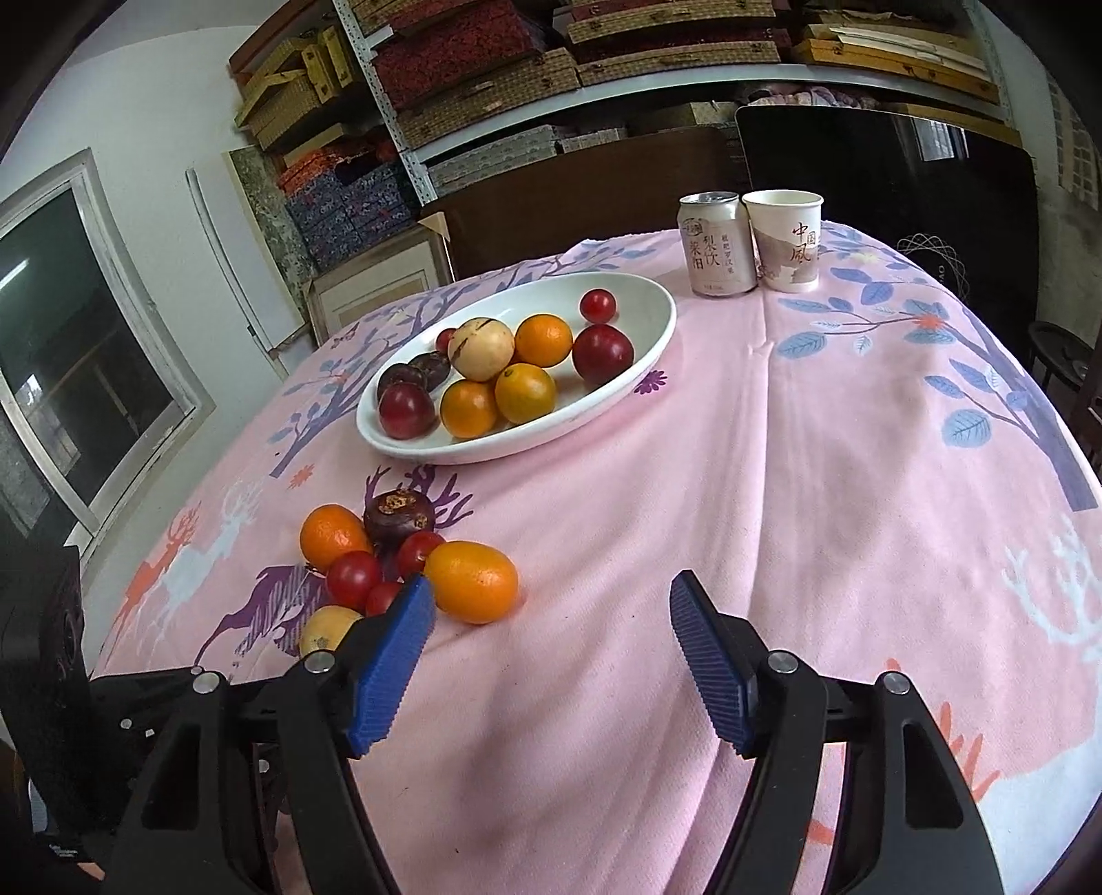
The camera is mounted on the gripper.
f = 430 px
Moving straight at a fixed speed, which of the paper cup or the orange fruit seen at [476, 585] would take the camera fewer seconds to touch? The orange fruit
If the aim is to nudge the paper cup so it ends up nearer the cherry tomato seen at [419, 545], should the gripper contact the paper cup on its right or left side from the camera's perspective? Right
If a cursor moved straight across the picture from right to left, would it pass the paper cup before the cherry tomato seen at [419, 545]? Yes
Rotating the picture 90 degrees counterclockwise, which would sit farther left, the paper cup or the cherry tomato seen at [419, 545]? The paper cup
